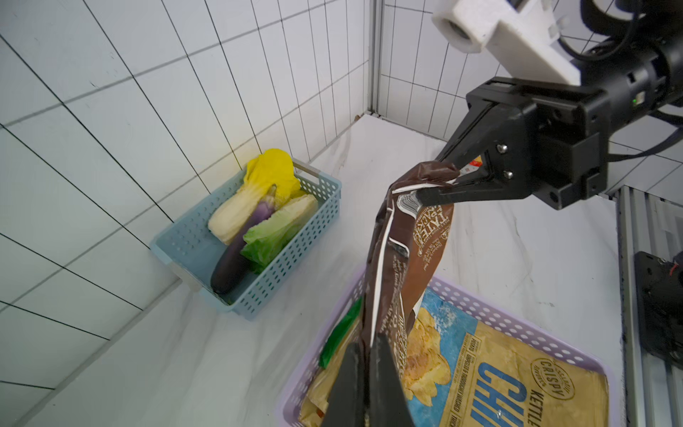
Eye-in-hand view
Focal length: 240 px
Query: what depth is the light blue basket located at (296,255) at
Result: The estimated depth of the light blue basket located at (296,255) from the camera is 44.3 centimeters.
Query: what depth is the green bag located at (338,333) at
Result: The estimated depth of the green bag located at (338,333) from the camera is 32.5 centimeters.
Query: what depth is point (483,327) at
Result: The estimated depth of point (483,327) from the camera is 33.6 centimeters.
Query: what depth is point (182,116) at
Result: The estimated depth of point (182,116) from the camera is 37.0 centimeters.
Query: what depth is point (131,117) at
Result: The estimated depth of point (131,117) from the camera is 32.1 centimeters.
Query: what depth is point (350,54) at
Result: The estimated depth of point (350,54) from the camera is 64.1 centimeters.
